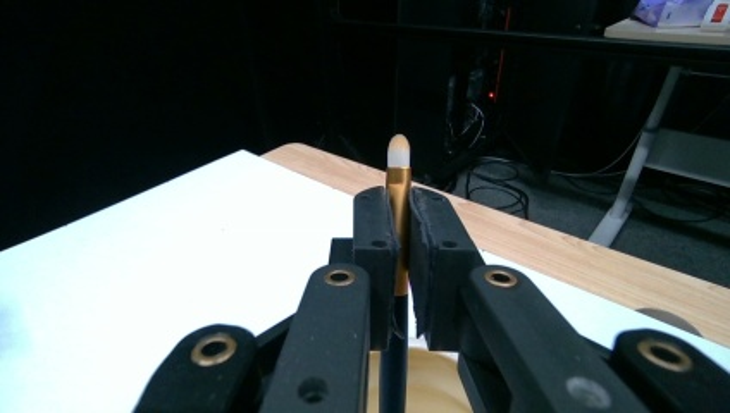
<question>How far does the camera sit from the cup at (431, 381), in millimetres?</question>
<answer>173</answer>
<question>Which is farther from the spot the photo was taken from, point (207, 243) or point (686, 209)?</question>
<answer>point (686, 209)</answer>
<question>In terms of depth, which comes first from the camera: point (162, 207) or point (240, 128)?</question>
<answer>point (162, 207)</answer>
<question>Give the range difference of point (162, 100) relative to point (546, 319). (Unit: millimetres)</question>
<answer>973</answer>
